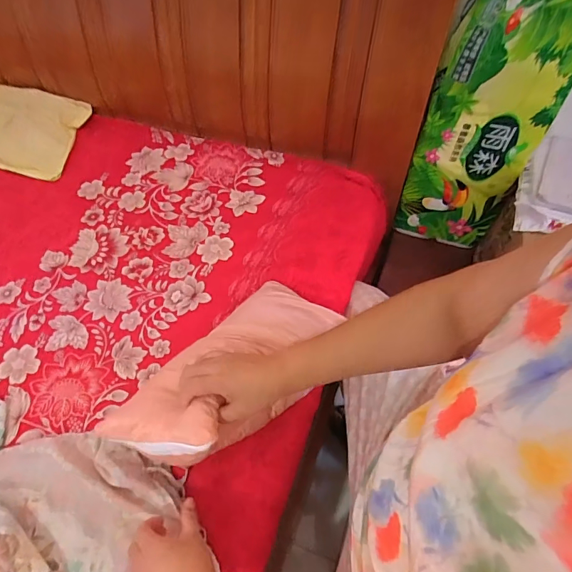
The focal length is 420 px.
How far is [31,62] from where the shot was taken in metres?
1.002

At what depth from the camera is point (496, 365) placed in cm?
30.4

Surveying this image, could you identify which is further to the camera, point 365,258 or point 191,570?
point 365,258

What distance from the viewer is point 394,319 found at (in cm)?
47.6

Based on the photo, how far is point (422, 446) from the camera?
1.055ft

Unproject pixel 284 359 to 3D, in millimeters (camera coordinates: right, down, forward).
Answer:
(-4, 88, 499)

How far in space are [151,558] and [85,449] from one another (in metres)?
0.234

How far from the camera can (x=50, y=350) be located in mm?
719

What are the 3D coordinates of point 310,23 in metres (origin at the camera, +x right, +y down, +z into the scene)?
(0.046, -0.534, 0.858)

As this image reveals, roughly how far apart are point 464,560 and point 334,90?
955 millimetres

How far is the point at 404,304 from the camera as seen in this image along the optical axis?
47.7cm

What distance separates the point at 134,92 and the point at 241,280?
1.993 feet

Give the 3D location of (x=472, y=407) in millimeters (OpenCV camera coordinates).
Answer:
(130, 85, 301)

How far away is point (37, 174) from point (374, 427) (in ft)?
3.066

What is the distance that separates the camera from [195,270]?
0.805 metres

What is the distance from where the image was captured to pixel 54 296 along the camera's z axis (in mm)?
777

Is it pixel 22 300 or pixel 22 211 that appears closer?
pixel 22 300

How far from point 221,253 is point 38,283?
1.183 feet

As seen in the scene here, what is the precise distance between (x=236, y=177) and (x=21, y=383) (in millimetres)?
588

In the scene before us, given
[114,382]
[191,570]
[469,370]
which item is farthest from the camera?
[114,382]

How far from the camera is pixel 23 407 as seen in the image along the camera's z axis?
659mm

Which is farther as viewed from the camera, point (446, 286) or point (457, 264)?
point (457, 264)

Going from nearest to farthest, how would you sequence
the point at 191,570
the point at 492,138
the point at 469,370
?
1. the point at 469,370
2. the point at 191,570
3. the point at 492,138
